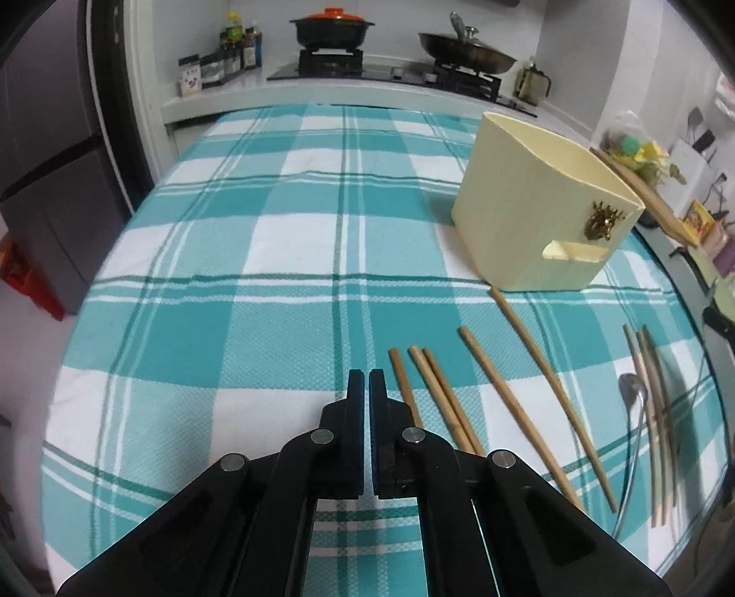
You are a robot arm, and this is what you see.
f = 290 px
The image puts the checked tablecloth at 272,257 at a depth of 9.4 inches.
The checked tablecloth at 272,257 lies at a distance from point 345,281 of about 2.7 inches.
In this photo, of point 351,530 and point 387,272, the one closer to the camera is point 351,530.
Straight-line distance, point 351,530 to point 292,434: 2.7 inches.
Point 532,339 appears at a camera distance of 8.2 inches.
